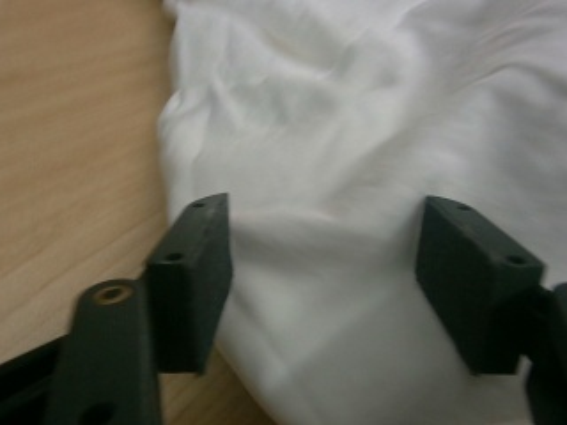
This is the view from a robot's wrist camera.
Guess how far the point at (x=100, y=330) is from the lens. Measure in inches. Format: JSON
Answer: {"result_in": 2.4}
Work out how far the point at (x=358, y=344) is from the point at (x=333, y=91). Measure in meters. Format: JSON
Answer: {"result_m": 0.131}
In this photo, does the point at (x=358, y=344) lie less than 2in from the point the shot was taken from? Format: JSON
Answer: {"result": false}
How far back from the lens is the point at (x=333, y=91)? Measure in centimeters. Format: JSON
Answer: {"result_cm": 19.5}
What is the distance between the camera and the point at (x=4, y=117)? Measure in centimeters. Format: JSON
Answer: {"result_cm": 17.5}
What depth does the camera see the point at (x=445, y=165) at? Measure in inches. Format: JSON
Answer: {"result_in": 5.9}
